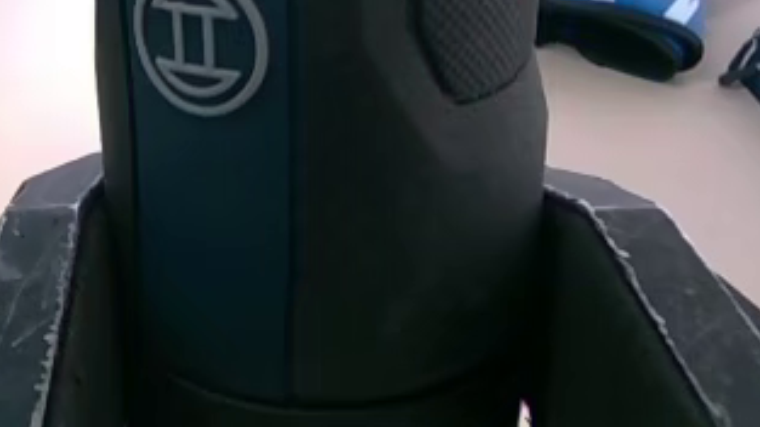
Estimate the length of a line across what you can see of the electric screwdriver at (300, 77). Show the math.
Actual size ≈ 3.4 cm
Opposite edges: (100, 77), (537, 77)
Apparent size = 537 - 100 = 437 px
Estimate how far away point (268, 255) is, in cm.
7.2
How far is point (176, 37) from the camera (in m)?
0.069
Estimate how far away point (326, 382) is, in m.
0.075
